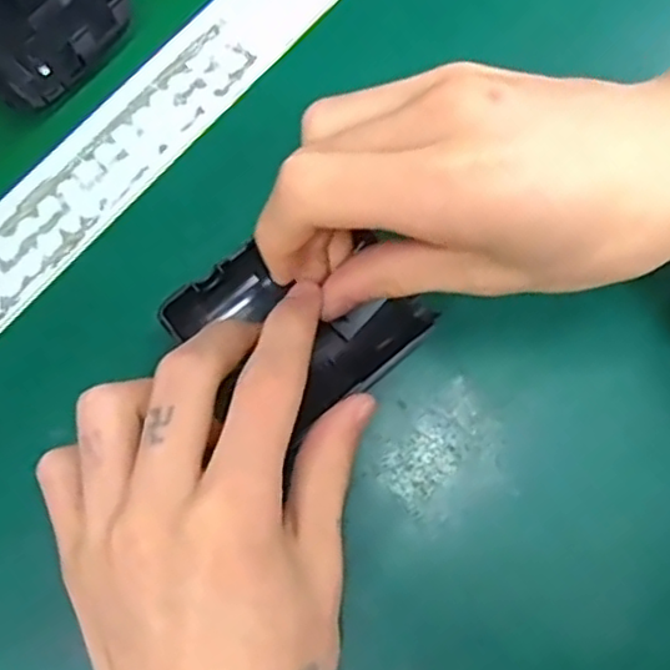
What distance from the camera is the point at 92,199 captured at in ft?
1.02

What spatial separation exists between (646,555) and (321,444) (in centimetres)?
12.8

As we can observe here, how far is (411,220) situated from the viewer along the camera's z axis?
20.7 cm

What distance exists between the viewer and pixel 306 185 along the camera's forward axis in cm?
20.7

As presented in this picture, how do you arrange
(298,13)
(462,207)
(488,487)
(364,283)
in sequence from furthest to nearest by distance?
(298,13), (488,487), (364,283), (462,207)

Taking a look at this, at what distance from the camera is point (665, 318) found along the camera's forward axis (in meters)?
0.29

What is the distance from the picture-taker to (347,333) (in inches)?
11.19

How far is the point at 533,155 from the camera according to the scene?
0.680 ft

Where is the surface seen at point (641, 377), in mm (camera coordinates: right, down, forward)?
(115, 16, 292)

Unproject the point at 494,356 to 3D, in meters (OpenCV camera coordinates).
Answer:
(0.061, 0.008, 0.297)

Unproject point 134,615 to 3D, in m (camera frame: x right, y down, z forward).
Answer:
(-0.055, 0.076, 0.209)

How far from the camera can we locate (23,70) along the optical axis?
317 millimetres

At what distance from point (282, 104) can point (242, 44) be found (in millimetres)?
32

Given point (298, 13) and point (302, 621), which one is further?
point (298, 13)

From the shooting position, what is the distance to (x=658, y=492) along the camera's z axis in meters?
0.29

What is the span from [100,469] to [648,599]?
19.7 centimetres

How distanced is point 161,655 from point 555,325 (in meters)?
0.18

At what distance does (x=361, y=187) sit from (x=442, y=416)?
11.8 cm

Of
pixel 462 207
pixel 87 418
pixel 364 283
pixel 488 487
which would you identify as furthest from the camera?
pixel 488 487

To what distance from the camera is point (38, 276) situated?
0.988ft

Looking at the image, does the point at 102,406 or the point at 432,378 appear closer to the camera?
the point at 102,406

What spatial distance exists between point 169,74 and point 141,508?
0.20 m
